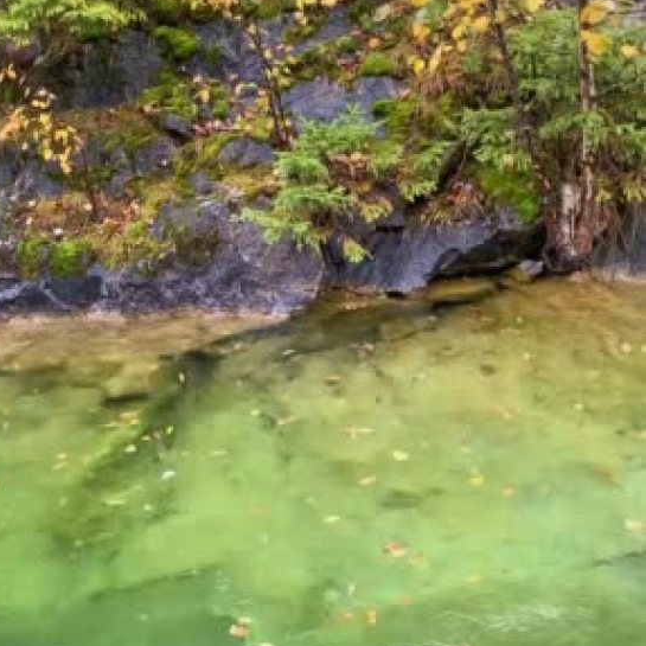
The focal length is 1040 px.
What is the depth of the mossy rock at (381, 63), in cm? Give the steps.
Endpoints: (361, 67), (401, 70)
Real span ≈ 34.9 cm
Apparent span = sqrt((401 - 361)^2 + (70 - 67)^2) = 40 px
Depth = focal length * real span / apparent span = 1040 * 34.9 / 40 = 907.4 cm
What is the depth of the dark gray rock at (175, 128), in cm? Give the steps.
Endpoints: (162, 116), (192, 139)
Real span ≈ 33.8 cm
Apparent span = sqrt((192 - 162)^2 + (139 - 116)^2) = 38 px
Depth = focal length * real span / apparent span = 1040 * 33.8 / 38 = 925.1 cm
